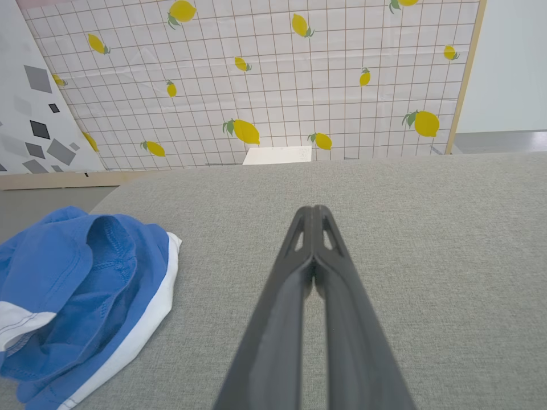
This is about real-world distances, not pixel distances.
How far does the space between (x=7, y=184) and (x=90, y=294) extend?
1.39 m

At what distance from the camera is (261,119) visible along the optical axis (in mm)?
894

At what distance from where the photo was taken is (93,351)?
0.21 metres

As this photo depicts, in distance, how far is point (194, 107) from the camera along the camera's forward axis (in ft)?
2.95

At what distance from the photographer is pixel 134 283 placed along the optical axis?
0.801ft

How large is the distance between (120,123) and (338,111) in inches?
28.61

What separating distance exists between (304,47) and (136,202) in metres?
0.61

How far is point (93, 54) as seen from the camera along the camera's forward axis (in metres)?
0.83

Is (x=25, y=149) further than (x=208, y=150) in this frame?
Yes

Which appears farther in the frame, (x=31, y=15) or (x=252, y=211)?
(x=31, y=15)

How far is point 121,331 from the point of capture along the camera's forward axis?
0.22m

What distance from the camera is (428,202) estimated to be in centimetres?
30.9

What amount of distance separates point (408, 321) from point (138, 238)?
0.815 ft

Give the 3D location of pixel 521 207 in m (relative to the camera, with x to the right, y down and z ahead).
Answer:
(0.279, 0.004, 0.281)

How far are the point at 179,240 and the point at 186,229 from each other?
0.075ft

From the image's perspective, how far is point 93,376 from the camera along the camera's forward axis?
210 mm

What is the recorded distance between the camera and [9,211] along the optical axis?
3.716 feet

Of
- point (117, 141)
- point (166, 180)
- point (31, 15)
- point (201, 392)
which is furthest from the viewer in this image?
point (117, 141)

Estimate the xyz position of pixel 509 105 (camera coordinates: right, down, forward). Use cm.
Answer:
(85.7, -36.2, 89.9)

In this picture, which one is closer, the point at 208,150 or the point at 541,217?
the point at 541,217

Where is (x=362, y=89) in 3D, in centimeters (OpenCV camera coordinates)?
(26.1, -34.6, 78.9)

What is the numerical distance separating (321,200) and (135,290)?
21.5 cm

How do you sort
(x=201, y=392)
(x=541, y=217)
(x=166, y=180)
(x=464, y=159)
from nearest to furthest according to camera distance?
1. (x=201, y=392)
2. (x=541, y=217)
3. (x=464, y=159)
4. (x=166, y=180)
